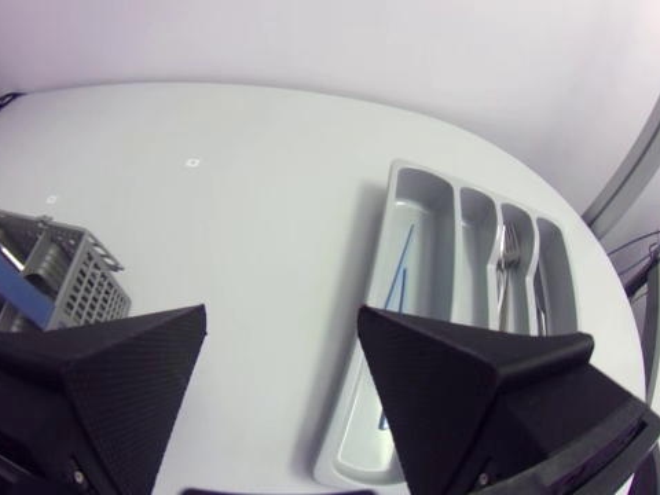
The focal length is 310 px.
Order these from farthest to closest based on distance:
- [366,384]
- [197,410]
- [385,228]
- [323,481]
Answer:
[385,228] → [366,384] → [197,410] → [323,481]

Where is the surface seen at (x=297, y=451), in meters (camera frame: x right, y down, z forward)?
(-0.021, 0.176, 0.227)

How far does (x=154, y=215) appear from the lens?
1.124 feet

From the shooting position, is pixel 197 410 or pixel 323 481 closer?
pixel 323 481

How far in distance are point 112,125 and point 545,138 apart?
0.955 metres

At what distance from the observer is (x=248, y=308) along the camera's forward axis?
0.297m

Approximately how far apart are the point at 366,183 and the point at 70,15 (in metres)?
0.772

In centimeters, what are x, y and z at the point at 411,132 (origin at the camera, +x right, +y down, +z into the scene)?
(15.6, -20.8, 53.6)

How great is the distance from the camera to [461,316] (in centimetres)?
32.7

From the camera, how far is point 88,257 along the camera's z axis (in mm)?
185

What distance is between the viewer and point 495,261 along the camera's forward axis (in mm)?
349

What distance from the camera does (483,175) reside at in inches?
19.65

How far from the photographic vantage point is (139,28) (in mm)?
445

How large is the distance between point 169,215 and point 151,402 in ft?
1.075

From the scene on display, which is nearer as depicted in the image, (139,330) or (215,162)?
(139,330)

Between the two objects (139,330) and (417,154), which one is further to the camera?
(417,154)

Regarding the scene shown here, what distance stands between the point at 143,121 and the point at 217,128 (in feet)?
0.497

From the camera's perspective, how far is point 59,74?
495 millimetres

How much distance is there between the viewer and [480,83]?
0.535 meters

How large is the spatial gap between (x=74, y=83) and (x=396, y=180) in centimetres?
82.8

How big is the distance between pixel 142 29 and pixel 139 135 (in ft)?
0.926

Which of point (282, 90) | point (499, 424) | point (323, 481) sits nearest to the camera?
point (499, 424)

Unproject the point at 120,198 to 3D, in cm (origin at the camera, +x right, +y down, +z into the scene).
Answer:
(-27.9, -6.4, 34.7)
